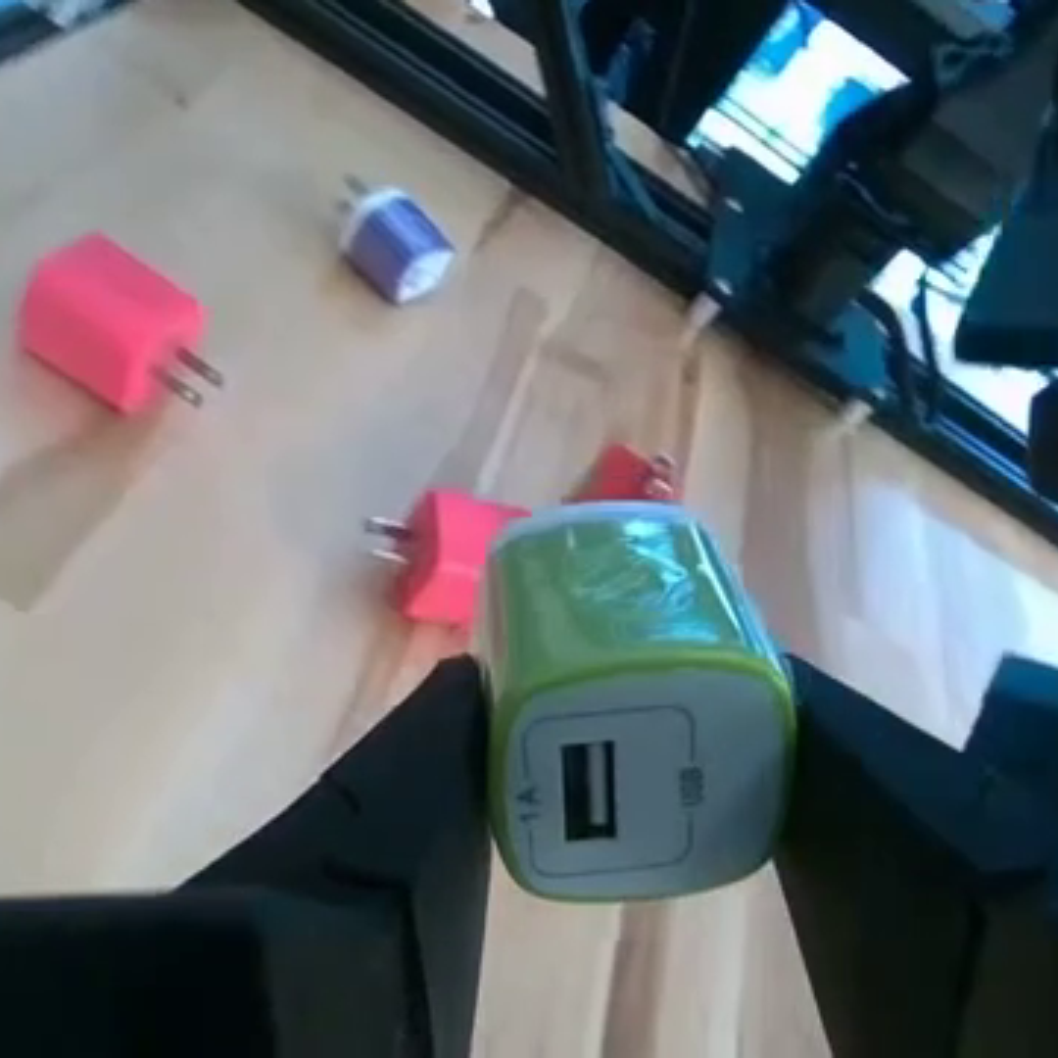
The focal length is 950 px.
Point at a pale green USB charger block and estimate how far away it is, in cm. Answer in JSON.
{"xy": [639, 692], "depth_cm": 8.4}
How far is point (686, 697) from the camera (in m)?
0.09
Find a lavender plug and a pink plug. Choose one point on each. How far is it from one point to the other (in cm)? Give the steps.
Lavender plug: at (386, 239), depth ≈ 37.8 cm
Pink plug: at (110, 318), depth ≈ 26.8 cm
Offset in the image plane ≈ 8.1 cm
Depth offset = 37.8 - 26.8 = 11.0 cm
Distance = √(offset in the image plane² + depth offset²) = √(8.1² + 11.0²) = 13.7 cm
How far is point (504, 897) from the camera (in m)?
0.26
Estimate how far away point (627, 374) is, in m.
0.46
